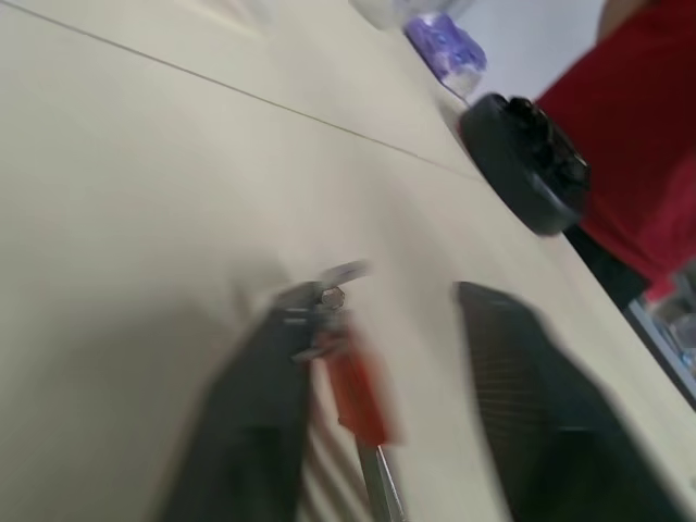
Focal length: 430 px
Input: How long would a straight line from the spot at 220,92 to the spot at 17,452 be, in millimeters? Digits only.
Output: 150
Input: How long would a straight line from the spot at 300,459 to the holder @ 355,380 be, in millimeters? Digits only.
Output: 36
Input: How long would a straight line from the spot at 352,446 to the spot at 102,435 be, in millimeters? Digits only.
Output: 64
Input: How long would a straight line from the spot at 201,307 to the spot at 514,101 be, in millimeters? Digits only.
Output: 499
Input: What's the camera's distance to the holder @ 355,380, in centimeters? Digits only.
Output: 10.5
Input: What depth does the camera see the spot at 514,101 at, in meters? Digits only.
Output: 0.501
